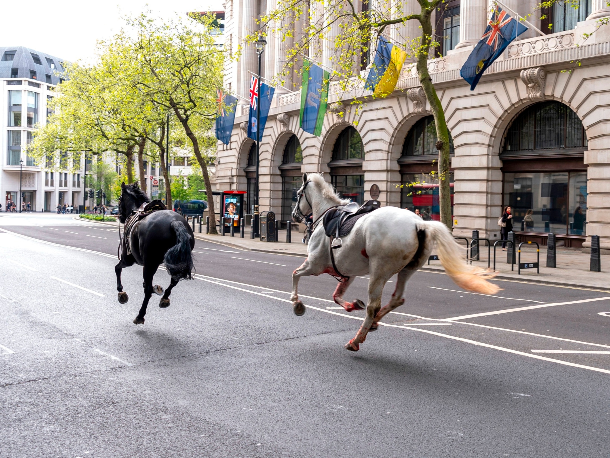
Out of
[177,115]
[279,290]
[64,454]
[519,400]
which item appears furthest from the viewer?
[177,115]

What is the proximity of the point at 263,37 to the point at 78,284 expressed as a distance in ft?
89.7

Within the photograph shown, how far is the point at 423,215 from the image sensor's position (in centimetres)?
2609

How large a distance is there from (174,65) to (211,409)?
3301 centimetres

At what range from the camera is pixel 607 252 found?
23.2m

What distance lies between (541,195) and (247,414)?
24.5 metres

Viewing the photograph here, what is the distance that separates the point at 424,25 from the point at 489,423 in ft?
58.4

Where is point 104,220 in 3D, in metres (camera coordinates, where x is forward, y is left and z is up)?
(58.77, 19.41, 0.78)

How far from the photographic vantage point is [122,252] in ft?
32.6

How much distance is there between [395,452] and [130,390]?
2.77m

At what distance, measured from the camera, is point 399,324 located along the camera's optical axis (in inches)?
373

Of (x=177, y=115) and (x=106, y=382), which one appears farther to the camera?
(x=177, y=115)

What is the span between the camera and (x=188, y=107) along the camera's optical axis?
3731cm

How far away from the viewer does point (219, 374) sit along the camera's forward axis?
21.2 ft

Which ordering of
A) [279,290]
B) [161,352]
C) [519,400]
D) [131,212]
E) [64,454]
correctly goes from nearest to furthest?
1. [64,454]
2. [519,400]
3. [161,352]
4. [131,212]
5. [279,290]

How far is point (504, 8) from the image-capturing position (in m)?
23.3

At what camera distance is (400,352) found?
24.9 feet

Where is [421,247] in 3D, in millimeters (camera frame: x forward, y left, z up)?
(7439, -1438, -228)

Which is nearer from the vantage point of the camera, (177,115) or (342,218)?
(342,218)

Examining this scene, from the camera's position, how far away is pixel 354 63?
1023 inches

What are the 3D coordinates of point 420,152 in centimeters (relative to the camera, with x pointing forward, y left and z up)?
(3204, -612, 406)

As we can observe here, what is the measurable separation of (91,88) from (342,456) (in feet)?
154

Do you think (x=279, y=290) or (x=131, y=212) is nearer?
(x=131, y=212)
